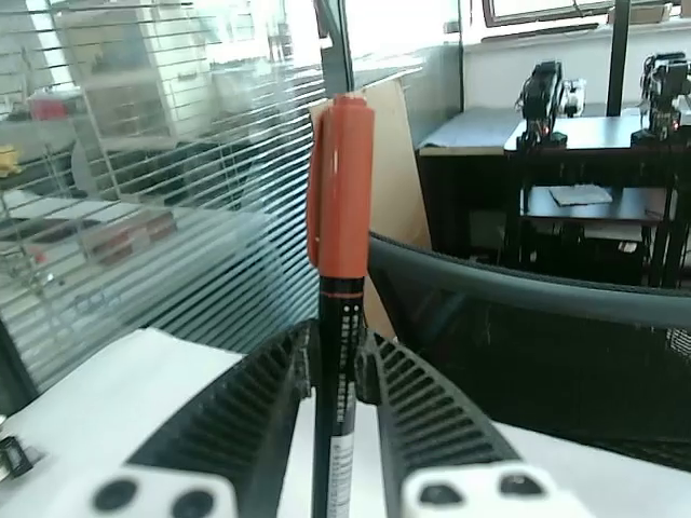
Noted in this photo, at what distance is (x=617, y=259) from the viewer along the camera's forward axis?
4.822ft

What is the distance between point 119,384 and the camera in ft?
2.166

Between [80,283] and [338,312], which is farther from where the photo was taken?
[80,283]

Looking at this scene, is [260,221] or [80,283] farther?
[260,221]

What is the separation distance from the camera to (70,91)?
0.688 metres

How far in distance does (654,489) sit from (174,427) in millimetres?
483

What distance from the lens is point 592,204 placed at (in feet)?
4.364

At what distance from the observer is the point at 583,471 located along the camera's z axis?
45.5 centimetres

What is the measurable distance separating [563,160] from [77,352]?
1202 millimetres

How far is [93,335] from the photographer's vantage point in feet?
2.545

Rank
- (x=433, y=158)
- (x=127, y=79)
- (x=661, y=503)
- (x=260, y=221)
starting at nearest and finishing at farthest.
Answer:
1. (x=661, y=503)
2. (x=127, y=79)
3. (x=260, y=221)
4. (x=433, y=158)

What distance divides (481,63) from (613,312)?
180.3 centimetres

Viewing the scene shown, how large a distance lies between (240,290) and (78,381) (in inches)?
16.28

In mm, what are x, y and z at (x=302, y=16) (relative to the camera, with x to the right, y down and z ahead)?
(-117, -542, 1091)

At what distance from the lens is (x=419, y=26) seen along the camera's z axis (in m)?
1.618

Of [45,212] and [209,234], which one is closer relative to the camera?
[45,212]

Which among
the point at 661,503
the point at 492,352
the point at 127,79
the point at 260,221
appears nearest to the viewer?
the point at 661,503

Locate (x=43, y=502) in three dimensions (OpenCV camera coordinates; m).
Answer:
(-0.322, 0.251, 0.499)

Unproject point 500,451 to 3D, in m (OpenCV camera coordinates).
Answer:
(0.025, 0.034, 0.086)

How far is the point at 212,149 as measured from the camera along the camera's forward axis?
0.927m

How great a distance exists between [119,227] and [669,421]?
2.610ft

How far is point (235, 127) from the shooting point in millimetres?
972

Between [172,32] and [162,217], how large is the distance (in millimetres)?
307
